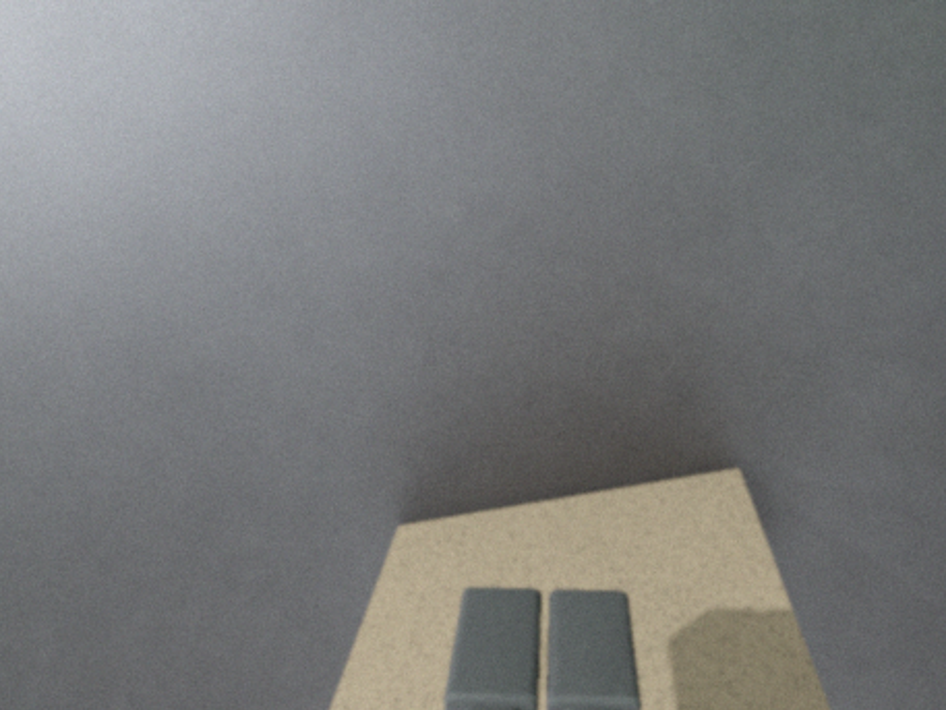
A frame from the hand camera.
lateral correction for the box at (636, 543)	right
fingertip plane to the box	5 centimeters
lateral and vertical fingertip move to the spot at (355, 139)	4 centimeters to the left, 5 centimeters up
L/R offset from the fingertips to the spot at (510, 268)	1 centimeter to the left
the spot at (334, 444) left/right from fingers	5 centimeters to the left
